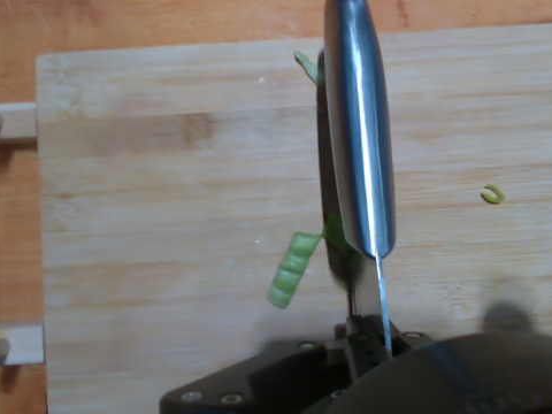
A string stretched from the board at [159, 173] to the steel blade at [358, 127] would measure 12.7 cm.
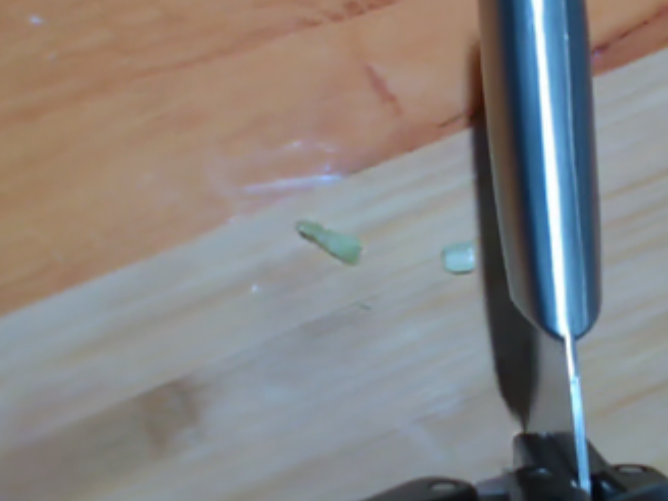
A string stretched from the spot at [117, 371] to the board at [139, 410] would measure 1.3 cm.
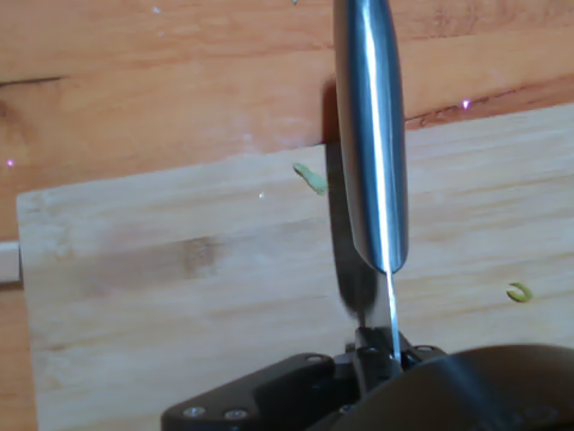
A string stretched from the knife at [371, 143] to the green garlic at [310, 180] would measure 4.9 cm.
